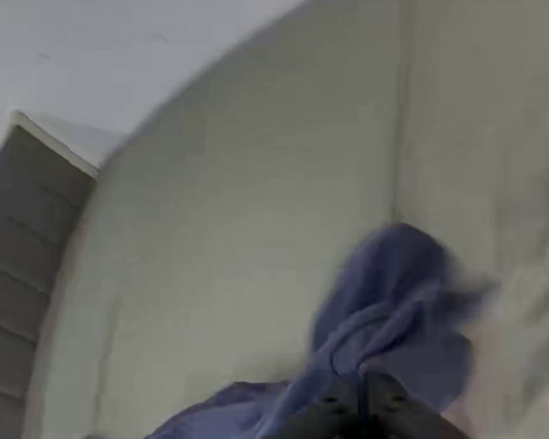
Prompt: Need depth of the point at x=488, y=133 from the camera. Roughly is fine.
Response: 285 mm

Prompt: Looking at this photo, what's the depth of the point at x=311, y=102? Roughly is fine.
Response: 503 mm

Prompt: Which sits in front relative to the camera, the point at x=333, y=209 or the point at x=302, y=338?
Response: The point at x=302, y=338

Prompt: Does the point at x=190, y=225 or the point at x=222, y=63 sit farther from the camera?
Response: The point at x=222, y=63

Prompt: Estimate depth: the point at x=416, y=148. Roughly is fine.
Response: 334 mm

